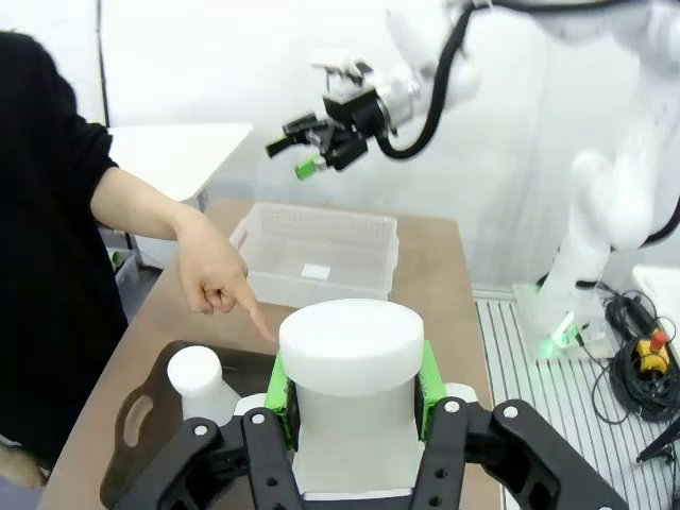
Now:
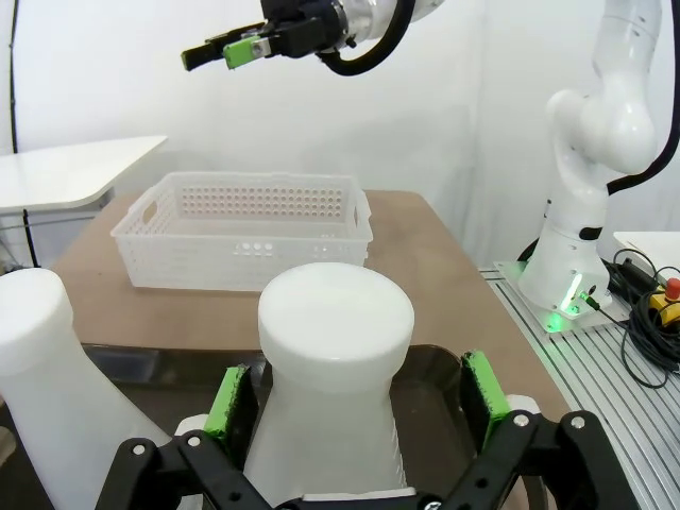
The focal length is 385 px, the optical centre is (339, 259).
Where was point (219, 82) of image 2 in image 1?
[300, 80]
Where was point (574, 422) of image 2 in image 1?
on the gripper
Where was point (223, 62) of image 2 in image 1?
[304, 62]
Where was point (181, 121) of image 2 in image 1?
[265, 112]
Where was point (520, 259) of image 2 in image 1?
[537, 284]
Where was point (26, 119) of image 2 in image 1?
[117, 96]
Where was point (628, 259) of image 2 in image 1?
[637, 298]
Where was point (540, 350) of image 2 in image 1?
[524, 370]
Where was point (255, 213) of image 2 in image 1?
[320, 238]
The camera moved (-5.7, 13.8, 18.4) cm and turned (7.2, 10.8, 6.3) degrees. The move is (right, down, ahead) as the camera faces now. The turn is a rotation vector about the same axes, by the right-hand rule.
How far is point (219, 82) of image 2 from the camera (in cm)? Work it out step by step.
Same point in image 1: (300, 80)
Lens distortion: too large to triangulate
Depth by eye: about 121.0 cm
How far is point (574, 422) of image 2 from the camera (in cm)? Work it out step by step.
Same point in image 1: it moves with the camera, so can't triangulate
Depth by eye: about 8.8 cm
